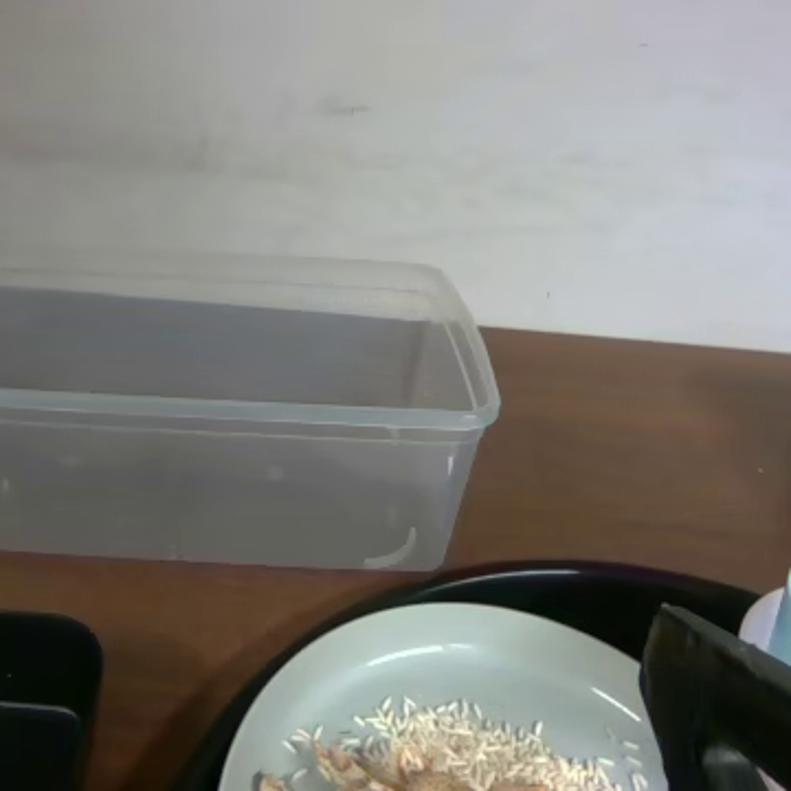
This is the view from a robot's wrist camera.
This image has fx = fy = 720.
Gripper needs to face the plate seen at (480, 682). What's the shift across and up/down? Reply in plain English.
The planar move that aligns the end effector with the plate is 7.2 cm right and 15.7 cm down.
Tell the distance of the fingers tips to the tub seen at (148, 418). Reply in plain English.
Right now, the tub is 20.5 cm from the gripper tips.
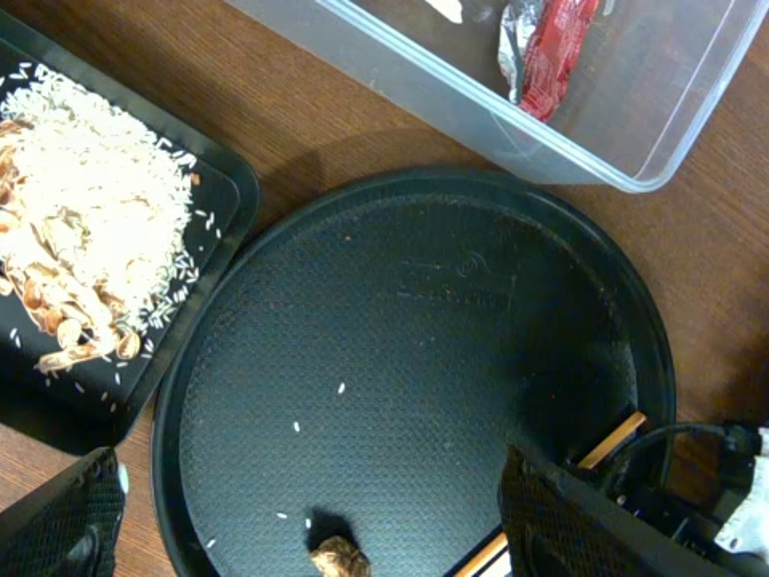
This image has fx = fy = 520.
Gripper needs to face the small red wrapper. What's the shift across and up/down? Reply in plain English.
The planar move that aligns the end effector with the small red wrapper is 14.3 cm right and 6.5 cm up.
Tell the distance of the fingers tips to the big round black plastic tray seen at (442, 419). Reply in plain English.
Right now, the big round black plastic tray is 28.3 cm from the gripper tips.
